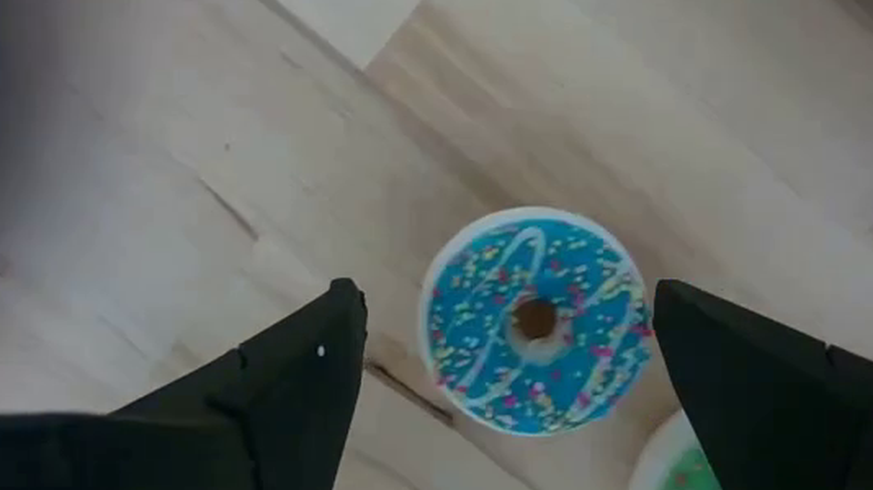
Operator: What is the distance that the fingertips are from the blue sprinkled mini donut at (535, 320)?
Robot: 1.0 cm
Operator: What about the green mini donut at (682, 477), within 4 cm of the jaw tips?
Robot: no
